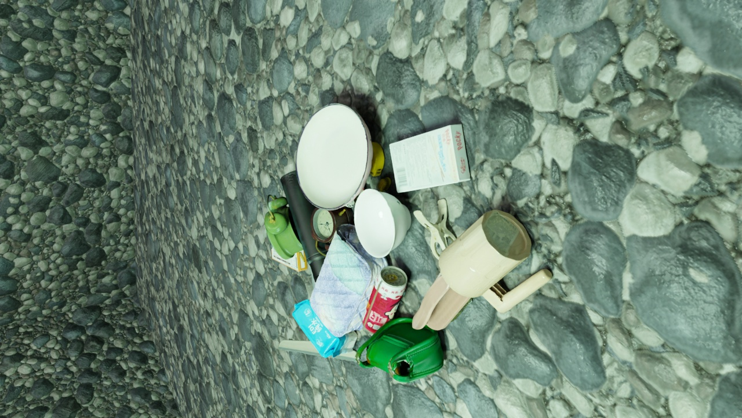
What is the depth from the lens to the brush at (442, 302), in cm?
82.1
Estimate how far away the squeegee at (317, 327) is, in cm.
122.0
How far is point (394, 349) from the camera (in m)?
0.864
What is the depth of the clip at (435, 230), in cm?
83.1
